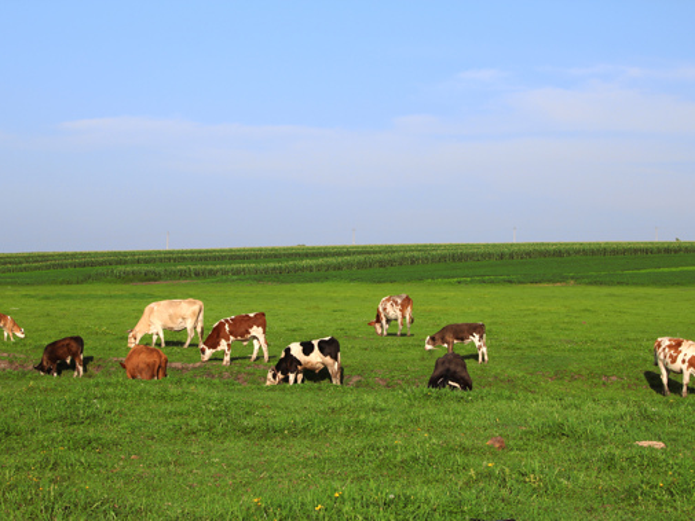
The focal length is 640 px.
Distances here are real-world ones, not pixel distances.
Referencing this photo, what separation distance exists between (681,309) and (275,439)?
33.1 m

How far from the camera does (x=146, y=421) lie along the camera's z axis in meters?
13.5

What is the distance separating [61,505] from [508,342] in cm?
2072

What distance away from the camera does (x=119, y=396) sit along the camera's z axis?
15.6 meters

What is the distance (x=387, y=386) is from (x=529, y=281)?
146 feet

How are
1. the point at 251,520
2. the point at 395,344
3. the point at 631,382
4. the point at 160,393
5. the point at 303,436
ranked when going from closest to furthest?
the point at 251,520 → the point at 303,436 → the point at 160,393 → the point at 631,382 → the point at 395,344

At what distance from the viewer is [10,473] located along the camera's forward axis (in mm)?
9954

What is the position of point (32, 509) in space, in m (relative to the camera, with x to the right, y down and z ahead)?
(-4.24, 3.36, 8.55)

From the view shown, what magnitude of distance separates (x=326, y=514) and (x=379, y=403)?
272 inches

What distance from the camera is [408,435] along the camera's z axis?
12677 millimetres

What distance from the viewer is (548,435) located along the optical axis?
41.3ft

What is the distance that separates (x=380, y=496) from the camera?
8921mm

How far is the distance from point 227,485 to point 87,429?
14.7 feet

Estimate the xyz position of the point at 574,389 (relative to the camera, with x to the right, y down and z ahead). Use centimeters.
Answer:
(683, 390, 1957)

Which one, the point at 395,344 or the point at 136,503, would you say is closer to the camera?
the point at 136,503

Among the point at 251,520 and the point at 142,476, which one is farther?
the point at 142,476

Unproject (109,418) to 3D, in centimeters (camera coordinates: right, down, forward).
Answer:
(-505, 336, 1352)

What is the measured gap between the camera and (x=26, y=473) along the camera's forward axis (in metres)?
10.1

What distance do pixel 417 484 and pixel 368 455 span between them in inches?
61.0

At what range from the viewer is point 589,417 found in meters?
13.8

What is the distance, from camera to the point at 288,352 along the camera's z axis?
19.3m

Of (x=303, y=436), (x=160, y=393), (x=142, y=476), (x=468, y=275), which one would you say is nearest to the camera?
(x=142, y=476)

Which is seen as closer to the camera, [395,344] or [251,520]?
[251,520]
